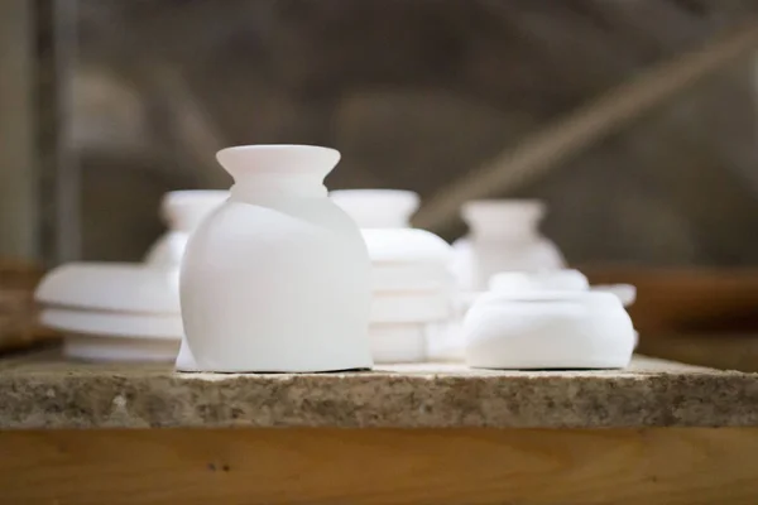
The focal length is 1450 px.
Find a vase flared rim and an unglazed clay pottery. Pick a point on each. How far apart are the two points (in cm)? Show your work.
Vase flared rim: at (279, 158), depth ≈ 110.9 cm
Unglazed clay pottery: at (277, 269), depth ≈ 107.4 cm
Difference across the image ≈ 8.5 cm
Depth difference = 110.9 - 107.4 = 3.5 cm
Distance = sqrt(difference across the image^2 + depth difference^2) = sqrt(8.5^2 + 3.5^2) = 9.2 cm
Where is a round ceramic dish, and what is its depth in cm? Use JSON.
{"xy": [548, 331], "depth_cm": 110.9}
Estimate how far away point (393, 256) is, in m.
1.22
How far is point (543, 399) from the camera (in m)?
1.03
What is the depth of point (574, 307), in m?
1.12
